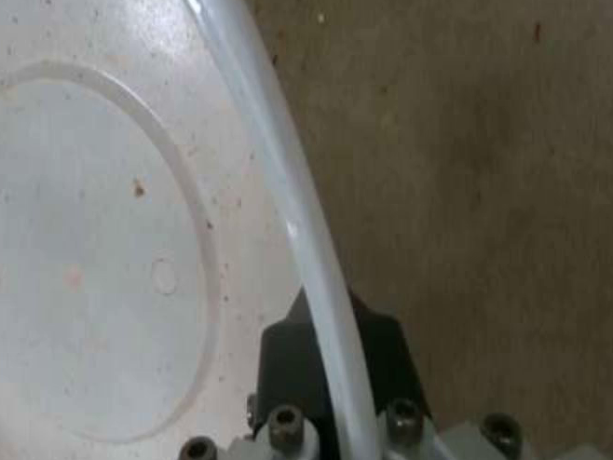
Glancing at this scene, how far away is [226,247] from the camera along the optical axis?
16.5 cm

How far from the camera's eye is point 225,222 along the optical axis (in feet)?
0.534

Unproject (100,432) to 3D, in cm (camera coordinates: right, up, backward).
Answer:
(-9.1, -6.7, -19.0)

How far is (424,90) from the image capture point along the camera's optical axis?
671mm

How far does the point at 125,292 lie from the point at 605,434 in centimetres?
75.6

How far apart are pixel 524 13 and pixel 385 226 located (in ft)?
0.927

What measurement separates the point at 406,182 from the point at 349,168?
0.088m

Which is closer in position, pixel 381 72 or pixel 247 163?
pixel 247 163

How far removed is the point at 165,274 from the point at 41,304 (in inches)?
2.35

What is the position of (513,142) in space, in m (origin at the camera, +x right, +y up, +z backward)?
(0.286, 0.090, -0.645)

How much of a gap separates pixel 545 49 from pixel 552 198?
0.492ft

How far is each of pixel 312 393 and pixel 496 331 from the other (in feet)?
2.194

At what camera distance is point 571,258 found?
25.69 inches

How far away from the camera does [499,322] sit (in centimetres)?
69.5

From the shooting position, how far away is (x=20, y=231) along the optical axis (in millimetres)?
178

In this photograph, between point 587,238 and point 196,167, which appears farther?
point 587,238

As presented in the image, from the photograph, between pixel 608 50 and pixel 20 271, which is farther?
pixel 608 50

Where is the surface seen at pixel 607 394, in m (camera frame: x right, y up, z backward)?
(0.444, -0.183, -0.672)

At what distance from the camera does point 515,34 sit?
0.625 metres

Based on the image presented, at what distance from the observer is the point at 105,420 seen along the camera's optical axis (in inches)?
7.41

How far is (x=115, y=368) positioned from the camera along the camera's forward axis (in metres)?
0.183
